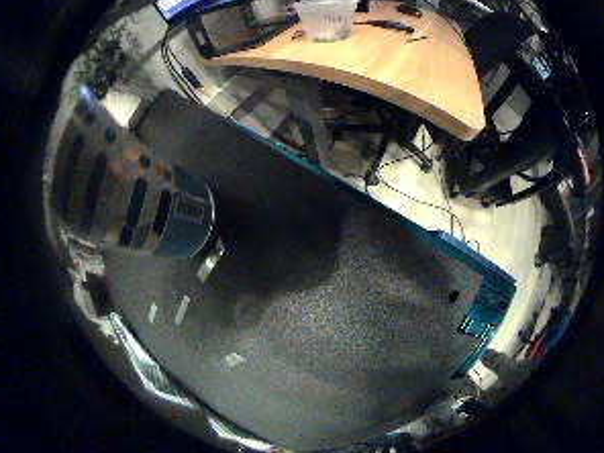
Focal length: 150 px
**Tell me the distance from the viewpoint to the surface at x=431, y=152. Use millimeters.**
roughly 742 mm

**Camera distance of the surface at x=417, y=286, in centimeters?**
roughly 8.0 cm

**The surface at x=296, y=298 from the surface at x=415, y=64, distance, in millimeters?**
roughly 313 mm

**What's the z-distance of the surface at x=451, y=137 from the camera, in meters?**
roughly 0.596 m

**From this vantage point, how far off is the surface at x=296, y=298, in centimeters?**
roughly 9.8 cm

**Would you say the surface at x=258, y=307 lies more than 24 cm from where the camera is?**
no

